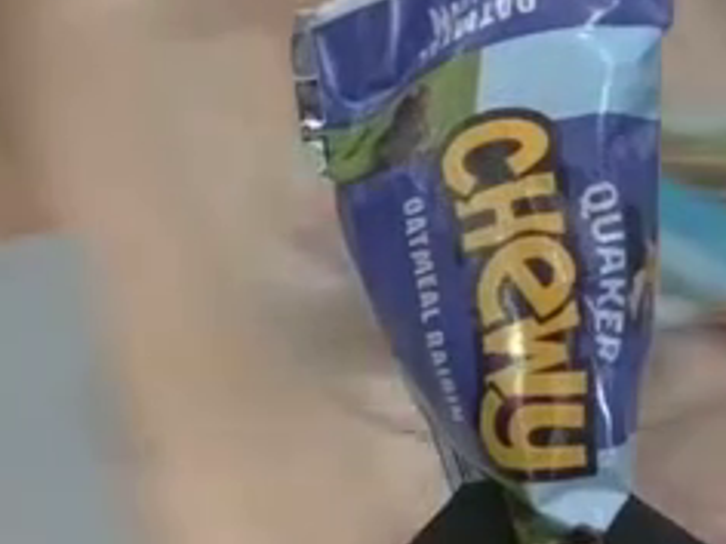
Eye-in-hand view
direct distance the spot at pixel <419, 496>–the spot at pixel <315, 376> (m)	0.058
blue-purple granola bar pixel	<496, 253>
